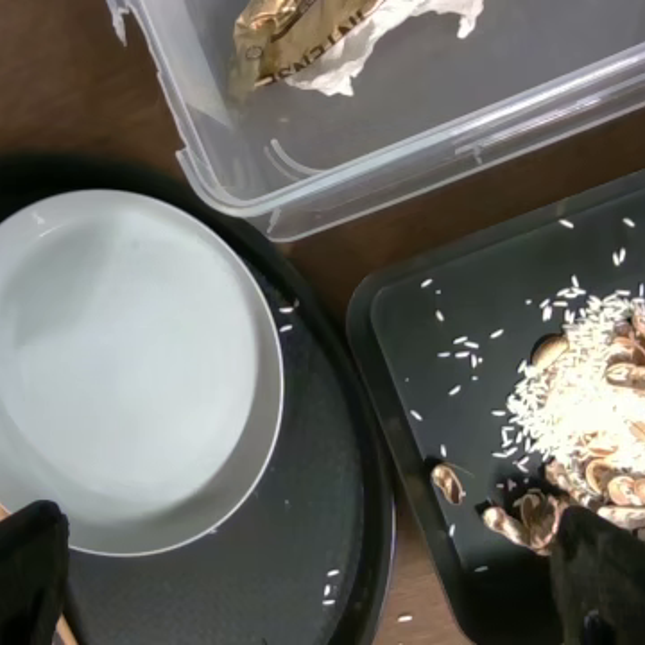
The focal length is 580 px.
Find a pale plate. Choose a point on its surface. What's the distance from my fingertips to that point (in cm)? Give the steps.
Where the fingertips would meet: pixel (305, 534), depth ≈ 9.5 cm
Pale plate: pixel (119, 421), depth ≈ 31.3 cm
Ahead = object depth - fingertip depth = 31.3 - 9.5 = 21.8 cm
Right of the fingertips ≈ -10.1 cm
Down from the fingertips ≈ 2.0 cm
Straight-line distance = √(ahead² + right² + down²) = √(21.8² + (-10.1)² + 2.0²) = 24.1 cm
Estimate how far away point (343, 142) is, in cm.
28.2
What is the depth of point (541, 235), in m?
0.277
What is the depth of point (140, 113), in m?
0.302
